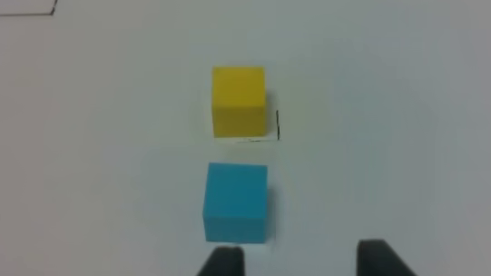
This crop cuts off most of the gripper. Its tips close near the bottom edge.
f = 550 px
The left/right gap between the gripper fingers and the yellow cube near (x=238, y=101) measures 2 cm left.
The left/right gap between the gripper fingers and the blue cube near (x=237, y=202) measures 2 cm left.
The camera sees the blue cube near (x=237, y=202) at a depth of 36 cm.
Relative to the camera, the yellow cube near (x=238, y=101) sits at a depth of 41 cm.
